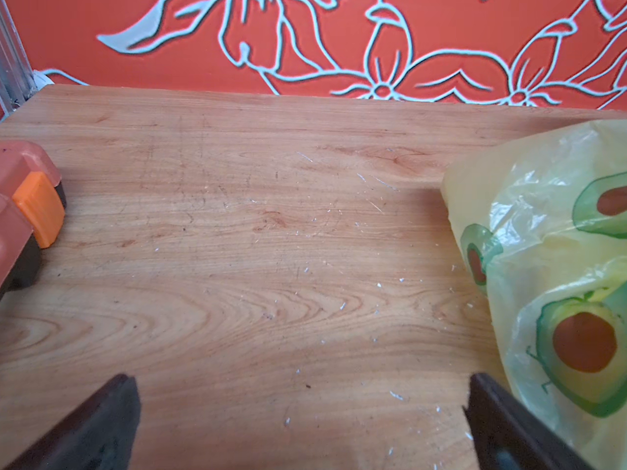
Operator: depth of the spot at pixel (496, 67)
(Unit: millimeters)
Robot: 494 mm
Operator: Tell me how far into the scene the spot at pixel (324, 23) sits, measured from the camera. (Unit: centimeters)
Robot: 41.9 cm
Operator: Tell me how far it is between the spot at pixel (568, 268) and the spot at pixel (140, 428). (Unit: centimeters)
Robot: 22.5 cm
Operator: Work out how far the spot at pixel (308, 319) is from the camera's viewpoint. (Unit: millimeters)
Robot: 218 mm
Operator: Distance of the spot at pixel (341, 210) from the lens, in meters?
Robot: 0.294 m
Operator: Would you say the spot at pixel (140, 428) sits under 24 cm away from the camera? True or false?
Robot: true
